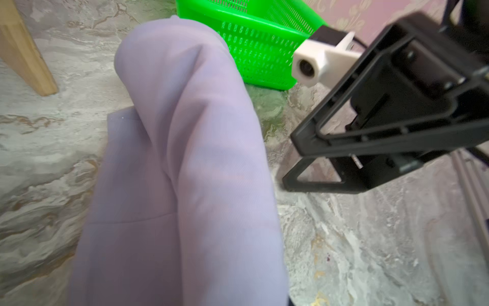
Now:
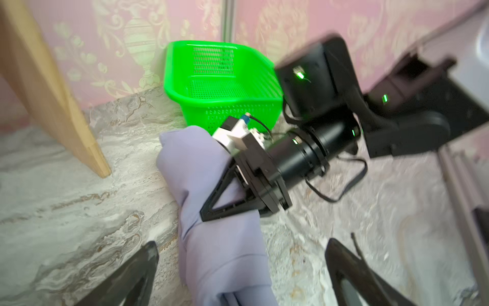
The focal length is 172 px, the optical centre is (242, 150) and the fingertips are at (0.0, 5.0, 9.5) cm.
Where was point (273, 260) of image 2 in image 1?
[291, 254]
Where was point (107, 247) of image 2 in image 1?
[32, 205]
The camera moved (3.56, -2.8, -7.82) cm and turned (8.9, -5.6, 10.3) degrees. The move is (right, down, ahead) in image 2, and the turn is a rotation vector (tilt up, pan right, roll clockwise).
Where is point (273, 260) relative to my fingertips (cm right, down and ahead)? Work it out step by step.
Same point in image 1: (291, 254)
Lens distortion: small
Corrected for the turn = (291, 254) rotated by (-8.9, 5.6, -10.3) degrees = (340, 286)
Shift in x = 340 - 273 = 67 px
Pixels from centre = 340 - 242 = 98 px
Depth = (focal length * move right - pixels from centre * move ahead) / shift = (172 * 3.56 - 98 * (-7.82)) / 67 = (612.32 - (-766.36)) / 67 = 1378.68 / 67 = 20.6 cm
Right of the camera ≈ 3.7 cm
Down from the camera ≈ 12.4 cm
Offset = (right, down, depth) - fingertips = (3.7, 12.4, 20.6) - (0.0, 5.0, 9.5) = (3.7, 7.4, 11.1) cm
Between the fingers? no
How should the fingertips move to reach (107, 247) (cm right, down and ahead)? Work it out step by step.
Same point in image 1: (32, 205)
Lens distortion: small
Corrected for the turn = (32, 205) rotated by (-8.9, 5.6, -10.3) degrees = (70, 264)
Shift in x = 70 - 107 = -37 px
Pixels from centre = 70 - 242 = -172 px
Depth = (focal length * move right - pixels from centre * move ahead) / shift = (172 * 3.56 - (-172) * (-7.82)) / (-37) = (612.32 - 1345.04) / (-37) = -732.72 / (-37) = 19.8 cm
Right of the camera ≈ -15.6 cm
Down from the camera ≈ 10.5 cm
Offset = (right, down, depth) - fingertips = (-15.6, 10.5, 19.8) - (0.0, 5.0, 9.5) = (-15.6, 5.5, 10.3) cm
Between the fingers? no
